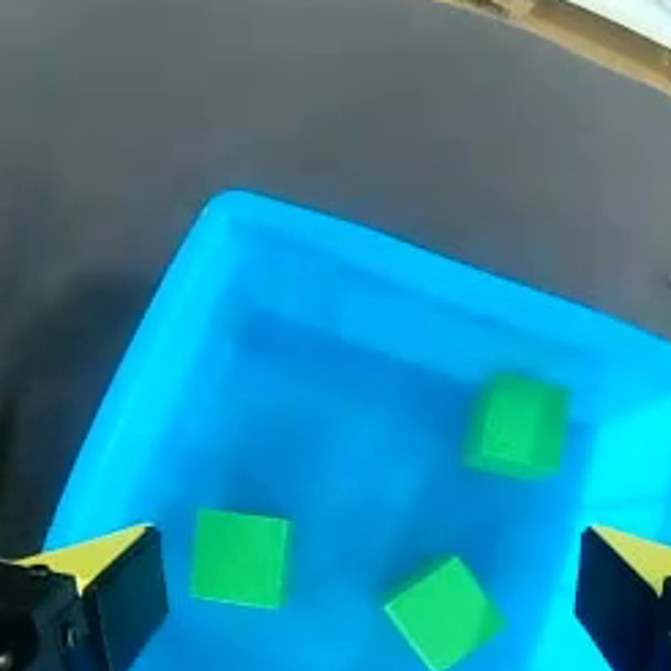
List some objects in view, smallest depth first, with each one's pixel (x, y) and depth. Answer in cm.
1. green cube: [238, 557]; 16.3 cm
2. green cube: [519, 424]; 18.5 cm

